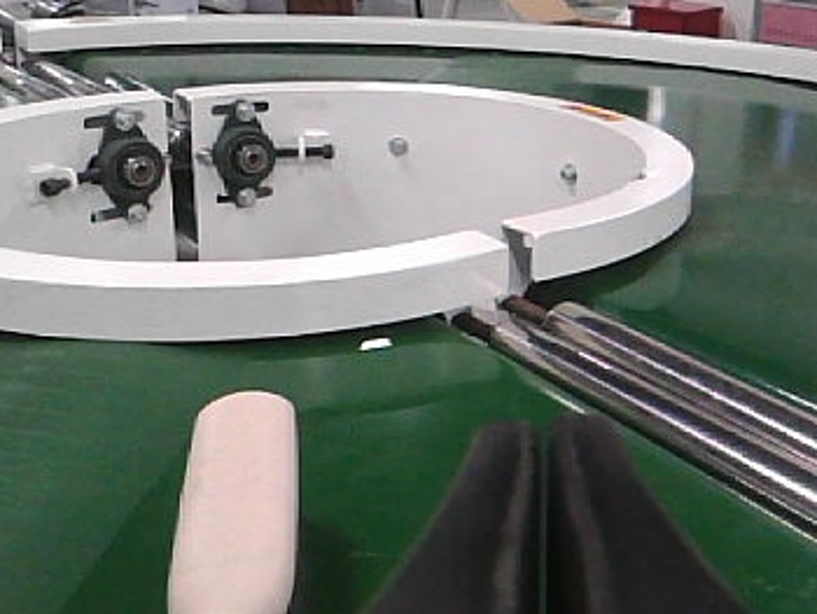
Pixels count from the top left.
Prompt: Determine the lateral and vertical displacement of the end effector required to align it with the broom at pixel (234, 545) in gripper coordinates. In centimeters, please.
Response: The gripper should go 9.1 centimeters to the left and 15.2 centimeters down.

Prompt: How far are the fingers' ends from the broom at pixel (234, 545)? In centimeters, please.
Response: My estimate: 26.3 centimeters.

